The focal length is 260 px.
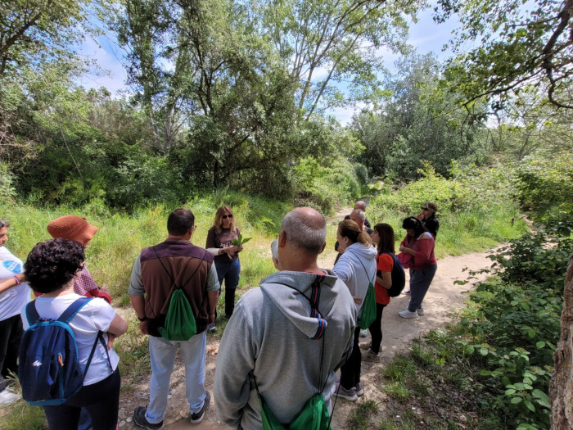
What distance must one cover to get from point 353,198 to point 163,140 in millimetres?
14740

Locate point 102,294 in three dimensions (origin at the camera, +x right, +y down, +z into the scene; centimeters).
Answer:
(-146, 63, 206)

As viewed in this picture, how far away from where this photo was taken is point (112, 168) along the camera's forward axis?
10.0 metres

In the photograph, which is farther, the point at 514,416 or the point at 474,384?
the point at 474,384

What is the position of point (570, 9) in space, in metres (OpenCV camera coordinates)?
(3.65, -2.63, 3.32)

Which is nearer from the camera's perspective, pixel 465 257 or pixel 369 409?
pixel 369 409

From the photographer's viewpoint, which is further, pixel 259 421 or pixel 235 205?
pixel 235 205

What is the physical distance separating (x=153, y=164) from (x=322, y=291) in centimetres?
1106

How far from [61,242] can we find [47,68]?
940 centimetres

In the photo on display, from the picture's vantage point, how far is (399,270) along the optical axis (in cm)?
296

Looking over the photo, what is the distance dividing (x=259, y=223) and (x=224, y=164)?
3.97 metres

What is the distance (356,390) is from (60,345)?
279 centimetres

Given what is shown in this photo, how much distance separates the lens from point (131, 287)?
216 centimetres

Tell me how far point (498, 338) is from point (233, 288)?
3.36 metres

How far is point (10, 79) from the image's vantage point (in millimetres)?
7391

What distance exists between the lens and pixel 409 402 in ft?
9.09

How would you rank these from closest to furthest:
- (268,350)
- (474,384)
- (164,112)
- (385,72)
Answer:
(268,350) → (474,384) → (164,112) → (385,72)

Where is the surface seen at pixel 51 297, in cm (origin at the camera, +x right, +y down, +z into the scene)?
(-137, 48, 151)

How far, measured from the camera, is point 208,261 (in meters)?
2.17

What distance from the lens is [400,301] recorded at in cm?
517

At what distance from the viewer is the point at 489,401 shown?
269cm

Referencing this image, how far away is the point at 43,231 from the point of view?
5.75 meters

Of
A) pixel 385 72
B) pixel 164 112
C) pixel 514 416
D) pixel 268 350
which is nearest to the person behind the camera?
pixel 268 350
